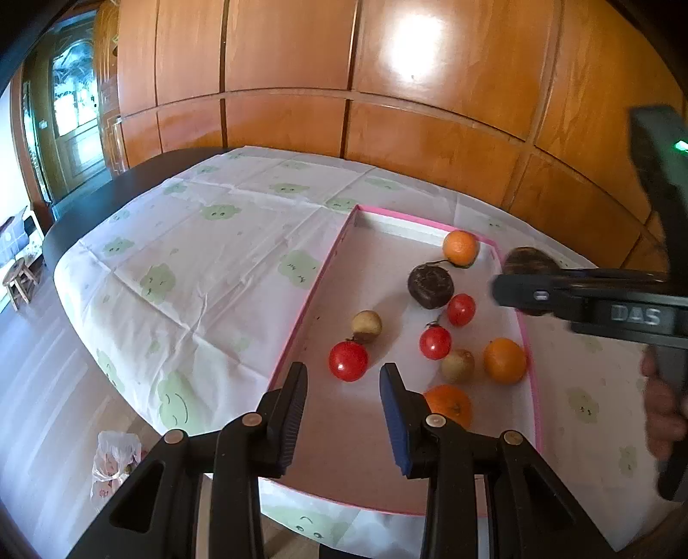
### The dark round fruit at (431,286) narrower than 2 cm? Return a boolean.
False

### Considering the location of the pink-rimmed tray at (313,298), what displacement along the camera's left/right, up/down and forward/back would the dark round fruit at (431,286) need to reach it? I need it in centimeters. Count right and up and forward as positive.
-10.2, -1.1, -1.7

